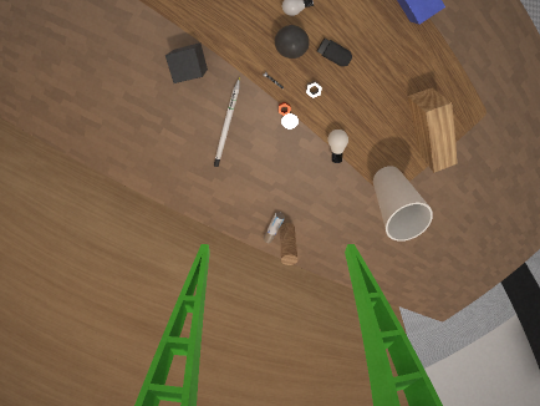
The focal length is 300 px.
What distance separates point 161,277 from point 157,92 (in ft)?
1.26

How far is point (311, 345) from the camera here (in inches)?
27.81

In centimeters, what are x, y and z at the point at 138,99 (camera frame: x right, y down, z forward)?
(-19.1, -15.1, 39.3)

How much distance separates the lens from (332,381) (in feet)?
2.16

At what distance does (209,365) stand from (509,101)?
73.5 cm

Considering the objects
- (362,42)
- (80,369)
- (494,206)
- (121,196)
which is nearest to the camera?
(362,42)

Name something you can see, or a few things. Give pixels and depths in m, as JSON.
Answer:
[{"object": "bulb", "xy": [296, 5], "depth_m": 0.298}, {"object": "coin", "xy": [290, 121], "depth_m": 0.419}, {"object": "pen", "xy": [227, 123], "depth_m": 0.416}, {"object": "nut", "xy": [316, 92], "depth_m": 0.386}, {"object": "ball", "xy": [291, 41], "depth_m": 0.310}, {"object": "block", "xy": [187, 62], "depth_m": 0.328}]

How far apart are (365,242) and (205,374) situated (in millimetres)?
408

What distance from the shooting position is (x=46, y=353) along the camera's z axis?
34.9 cm

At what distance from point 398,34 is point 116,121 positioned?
43.3 centimetres

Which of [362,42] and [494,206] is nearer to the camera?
[362,42]

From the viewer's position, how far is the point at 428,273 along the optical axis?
0.67 meters

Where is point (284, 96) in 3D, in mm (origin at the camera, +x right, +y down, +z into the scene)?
(21, -146, 396)

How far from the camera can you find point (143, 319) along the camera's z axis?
507 mm

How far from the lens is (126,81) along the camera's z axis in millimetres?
374

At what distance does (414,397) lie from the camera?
8.2 centimetres

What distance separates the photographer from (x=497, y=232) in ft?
1.94

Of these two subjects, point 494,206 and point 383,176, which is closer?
point 383,176
